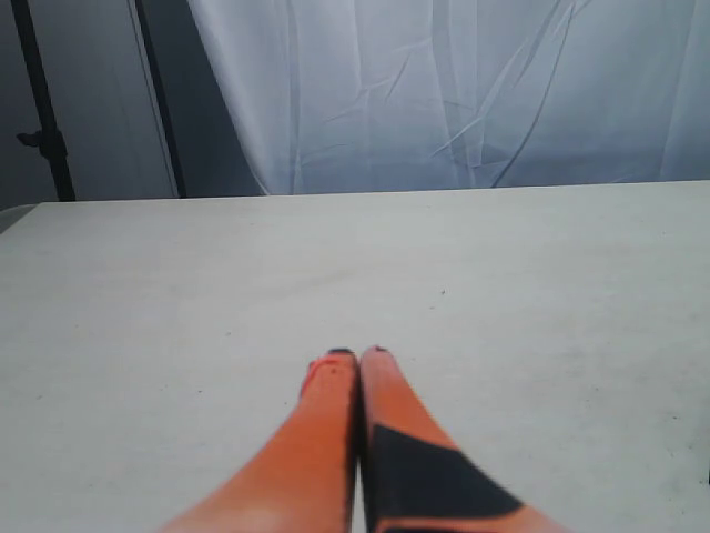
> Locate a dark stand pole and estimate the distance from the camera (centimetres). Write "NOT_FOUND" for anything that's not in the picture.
<39, 100>, 70.4 centimeters
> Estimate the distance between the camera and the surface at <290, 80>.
I'd estimate 70.8 centimeters.
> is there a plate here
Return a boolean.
false
